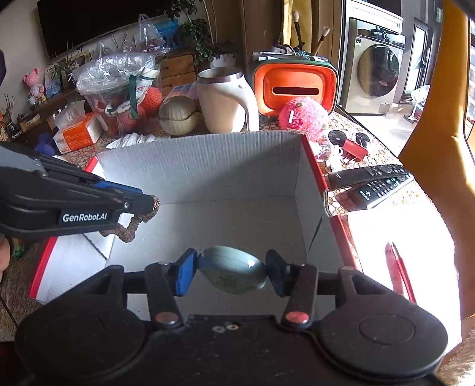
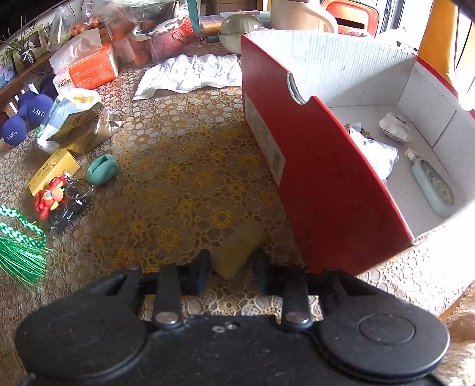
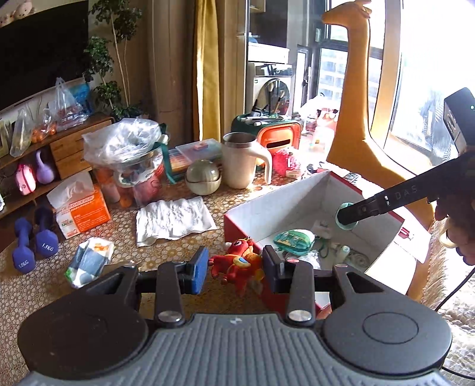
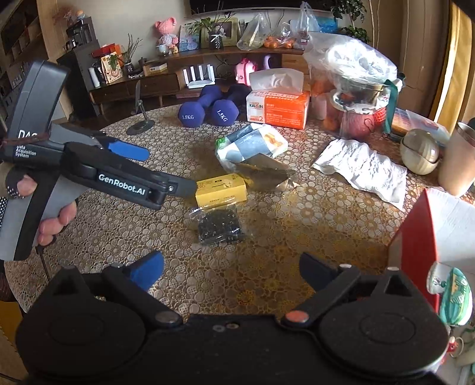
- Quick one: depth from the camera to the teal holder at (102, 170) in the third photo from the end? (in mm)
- ~201 millimeters
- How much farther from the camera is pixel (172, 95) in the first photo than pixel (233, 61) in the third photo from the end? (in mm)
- 205 millimeters
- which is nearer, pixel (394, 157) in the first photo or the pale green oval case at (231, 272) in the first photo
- The pale green oval case at (231, 272) in the first photo
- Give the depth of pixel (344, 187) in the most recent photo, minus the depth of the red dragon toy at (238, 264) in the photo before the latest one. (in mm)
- 195 millimeters
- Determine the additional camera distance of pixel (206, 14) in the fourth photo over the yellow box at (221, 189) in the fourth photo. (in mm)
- ~1047 millimeters
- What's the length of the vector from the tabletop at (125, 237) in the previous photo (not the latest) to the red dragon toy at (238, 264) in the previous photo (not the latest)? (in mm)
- ~398 millimeters
